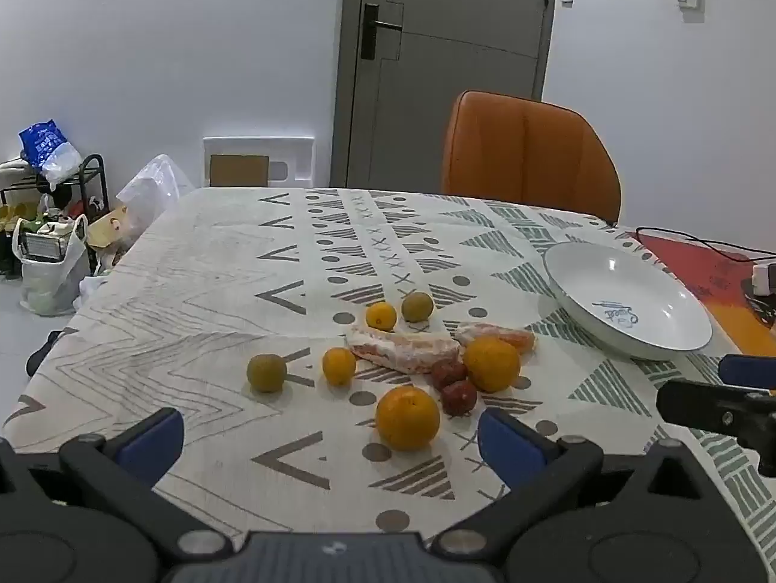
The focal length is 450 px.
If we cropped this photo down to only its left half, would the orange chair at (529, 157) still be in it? no
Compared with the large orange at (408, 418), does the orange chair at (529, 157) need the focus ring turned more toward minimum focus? no
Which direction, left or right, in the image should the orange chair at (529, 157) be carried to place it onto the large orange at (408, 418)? left
